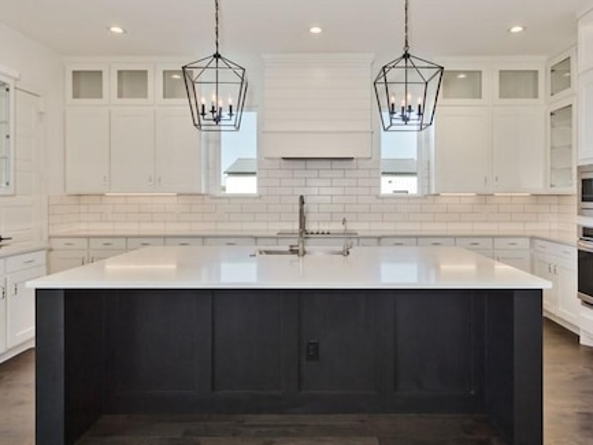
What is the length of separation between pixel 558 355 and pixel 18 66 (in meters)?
5.39

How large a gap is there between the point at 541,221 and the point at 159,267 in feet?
15.9

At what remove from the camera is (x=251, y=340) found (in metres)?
3.23

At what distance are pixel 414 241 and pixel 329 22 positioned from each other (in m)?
2.37

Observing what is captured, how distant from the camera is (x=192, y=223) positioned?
652 cm

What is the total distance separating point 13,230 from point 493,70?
511cm

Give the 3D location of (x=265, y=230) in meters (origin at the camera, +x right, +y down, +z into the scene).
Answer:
(-0.35, 0.09, 6.36)

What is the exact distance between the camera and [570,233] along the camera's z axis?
19.3 feet

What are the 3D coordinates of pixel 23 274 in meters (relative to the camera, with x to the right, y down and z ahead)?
(-2.19, 0.42, 4.57)

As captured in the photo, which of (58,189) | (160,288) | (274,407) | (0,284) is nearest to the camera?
(160,288)

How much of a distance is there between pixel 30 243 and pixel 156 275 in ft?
10.4

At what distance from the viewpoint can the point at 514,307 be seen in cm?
272

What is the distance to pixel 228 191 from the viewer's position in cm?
657

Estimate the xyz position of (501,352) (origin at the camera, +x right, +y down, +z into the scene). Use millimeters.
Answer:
(1072, 679, 2900)

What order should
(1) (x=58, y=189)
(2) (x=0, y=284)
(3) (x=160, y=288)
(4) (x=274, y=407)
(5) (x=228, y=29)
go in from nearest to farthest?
(3) (x=160, y=288) → (4) (x=274, y=407) → (2) (x=0, y=284) → (5) (x=228, y=29) → (1) (x=58, y=189)

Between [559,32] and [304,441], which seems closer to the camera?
[304,441]

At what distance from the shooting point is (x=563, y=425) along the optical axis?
3.07 m

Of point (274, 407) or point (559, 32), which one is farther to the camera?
point (559, 32)

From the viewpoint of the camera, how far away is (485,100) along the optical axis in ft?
19.9

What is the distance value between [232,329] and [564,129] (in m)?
4.19

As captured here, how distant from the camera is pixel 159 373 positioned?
327 cm

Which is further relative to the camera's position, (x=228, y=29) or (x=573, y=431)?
(x=228, y=29)

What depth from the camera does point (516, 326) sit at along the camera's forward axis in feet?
8.93
